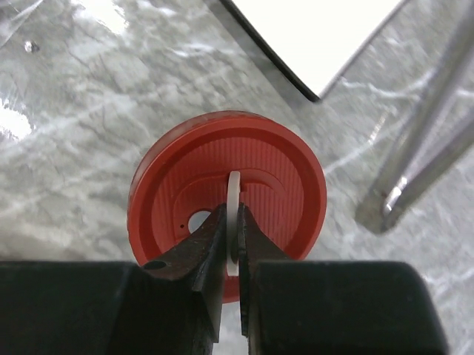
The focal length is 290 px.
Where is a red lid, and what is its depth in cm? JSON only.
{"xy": [181, 175], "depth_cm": 15.7}
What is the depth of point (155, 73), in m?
0.154
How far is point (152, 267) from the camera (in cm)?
7.3
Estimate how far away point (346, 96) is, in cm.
20.0
